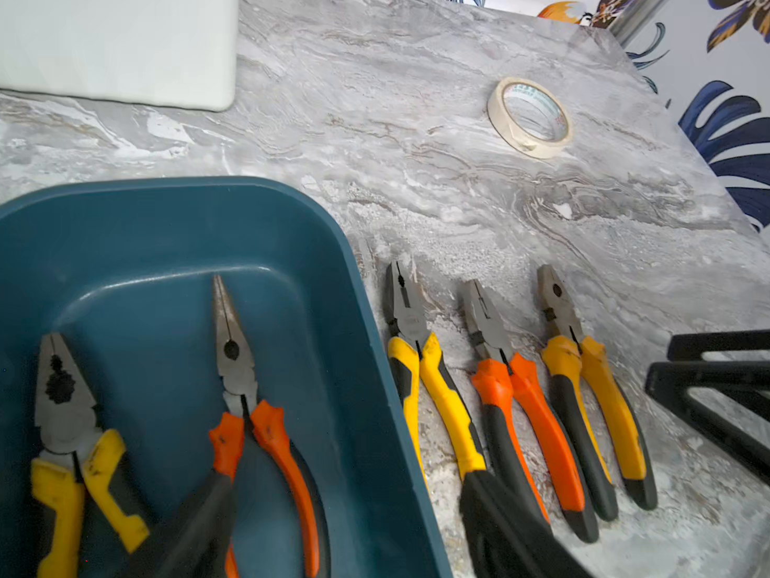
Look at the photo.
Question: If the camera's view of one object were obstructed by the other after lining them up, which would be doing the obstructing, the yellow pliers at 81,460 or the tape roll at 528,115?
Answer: the yellow pliers

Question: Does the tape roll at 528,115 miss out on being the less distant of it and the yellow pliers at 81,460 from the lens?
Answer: yes

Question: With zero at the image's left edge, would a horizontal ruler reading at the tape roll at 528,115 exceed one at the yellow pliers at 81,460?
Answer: yes

